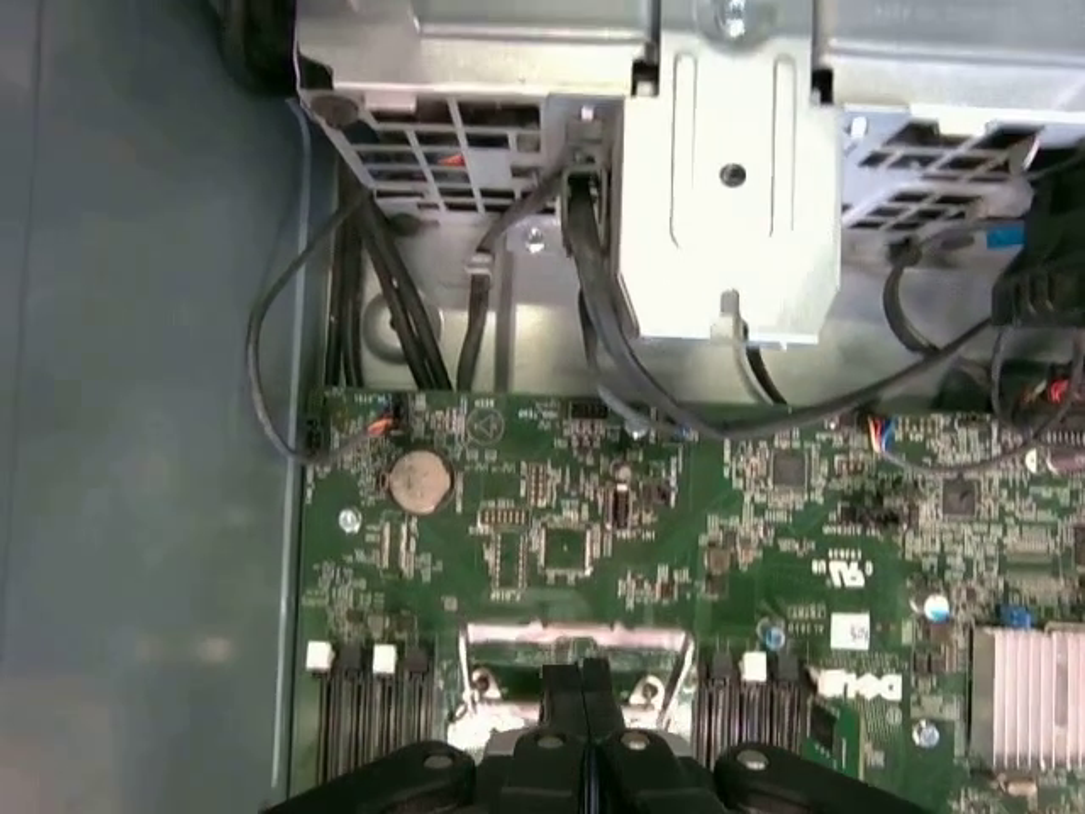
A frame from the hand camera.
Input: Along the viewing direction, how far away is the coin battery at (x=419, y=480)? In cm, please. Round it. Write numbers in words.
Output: twenty-two centimetres
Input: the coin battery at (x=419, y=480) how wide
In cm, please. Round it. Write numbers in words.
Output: two centimetres
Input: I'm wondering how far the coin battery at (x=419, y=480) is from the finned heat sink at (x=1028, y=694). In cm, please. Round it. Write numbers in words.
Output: twenty-one centimetres
